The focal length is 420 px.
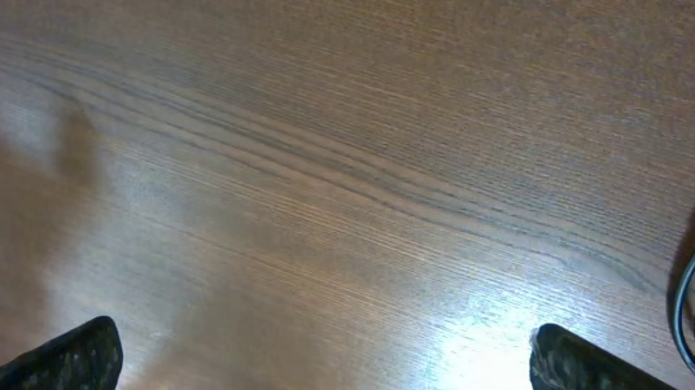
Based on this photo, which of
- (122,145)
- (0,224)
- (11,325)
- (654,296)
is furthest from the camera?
(11,325)

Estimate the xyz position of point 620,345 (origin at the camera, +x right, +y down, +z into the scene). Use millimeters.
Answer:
(170, 94, 270)

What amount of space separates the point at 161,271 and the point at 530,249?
0.27 meters

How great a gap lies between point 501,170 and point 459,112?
0.04m

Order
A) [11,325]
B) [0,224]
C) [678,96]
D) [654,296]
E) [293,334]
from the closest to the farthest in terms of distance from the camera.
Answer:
[678,96] < [654,296] < [293,334] < [0,224] < [11,325]

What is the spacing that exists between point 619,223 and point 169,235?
297 mm

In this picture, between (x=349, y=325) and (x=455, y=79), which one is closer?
(x=455, y=79)

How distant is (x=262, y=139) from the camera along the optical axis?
27.1cm

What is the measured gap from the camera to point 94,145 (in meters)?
0.30

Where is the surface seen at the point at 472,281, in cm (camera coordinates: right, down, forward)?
(8.0, 5.6, 27.5)

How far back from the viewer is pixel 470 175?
0.25m

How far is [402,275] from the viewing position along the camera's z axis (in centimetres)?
28.4

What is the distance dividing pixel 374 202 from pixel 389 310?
0.08 meters

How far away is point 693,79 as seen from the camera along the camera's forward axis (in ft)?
0.71

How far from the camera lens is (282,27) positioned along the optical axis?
0.806 ft

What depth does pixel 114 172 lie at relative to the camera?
304 mm

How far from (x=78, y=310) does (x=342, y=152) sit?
284 mm

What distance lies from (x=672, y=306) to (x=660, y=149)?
97mm

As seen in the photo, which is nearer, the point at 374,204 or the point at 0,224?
the point at 374,204

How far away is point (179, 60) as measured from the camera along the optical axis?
0.868 feet

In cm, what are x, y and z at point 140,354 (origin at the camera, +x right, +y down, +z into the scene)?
(-18.2, 14.0, 36.2)

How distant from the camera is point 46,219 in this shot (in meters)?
0.33

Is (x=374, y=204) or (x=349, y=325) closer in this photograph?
(x=374, y=204)
